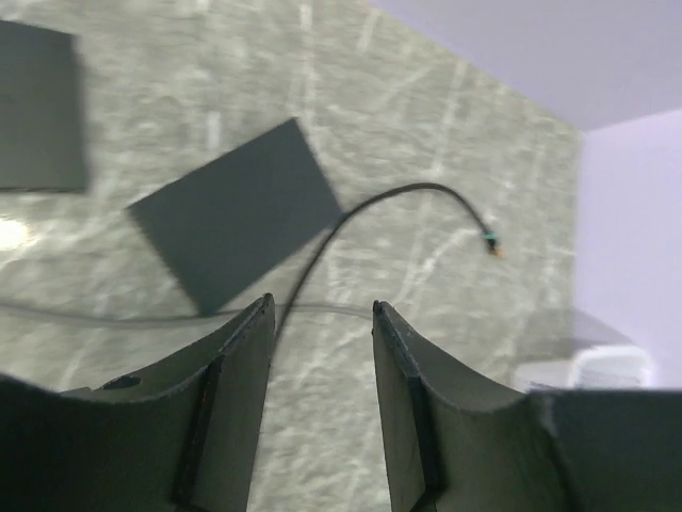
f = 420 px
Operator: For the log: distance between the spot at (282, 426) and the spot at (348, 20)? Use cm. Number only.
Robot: 40.8
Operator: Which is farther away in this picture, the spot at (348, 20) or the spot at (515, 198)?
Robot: spot at (515, 198)
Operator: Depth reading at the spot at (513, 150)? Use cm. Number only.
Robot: 60.9
